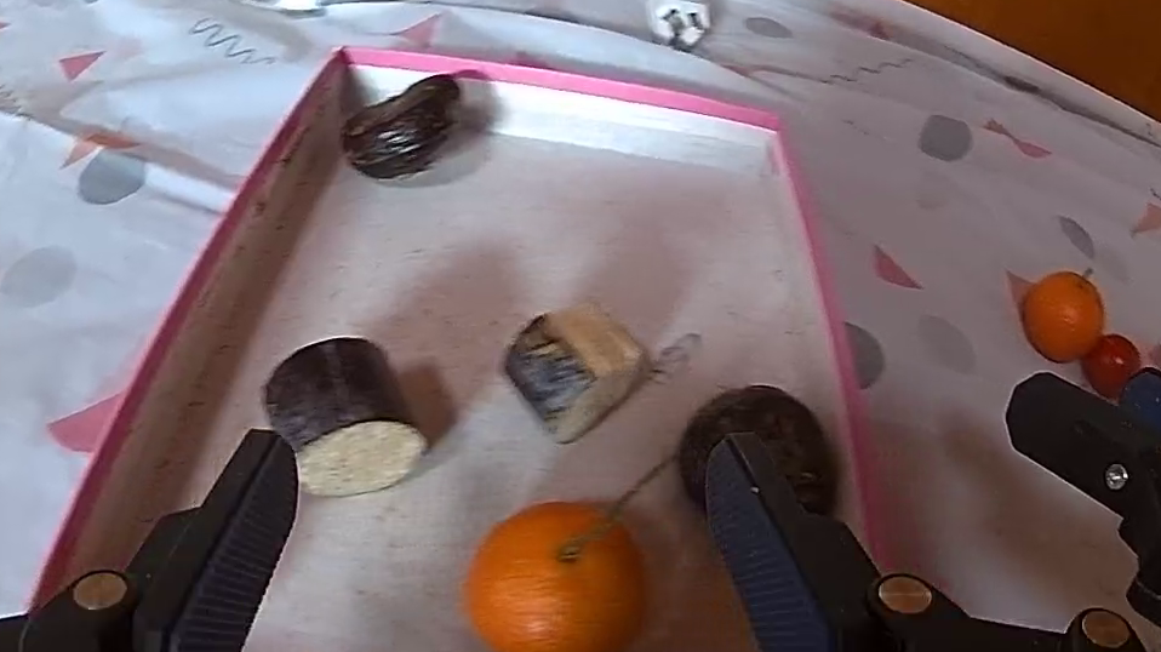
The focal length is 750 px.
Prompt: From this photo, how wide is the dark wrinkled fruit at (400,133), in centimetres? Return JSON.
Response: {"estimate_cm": 2.8}

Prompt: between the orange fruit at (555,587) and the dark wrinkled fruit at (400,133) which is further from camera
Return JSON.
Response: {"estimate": "dark wrinkled fruit"}

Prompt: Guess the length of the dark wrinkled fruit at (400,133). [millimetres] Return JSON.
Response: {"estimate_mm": 43}

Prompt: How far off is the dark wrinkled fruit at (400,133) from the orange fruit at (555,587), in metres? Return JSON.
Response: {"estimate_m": 0.164}

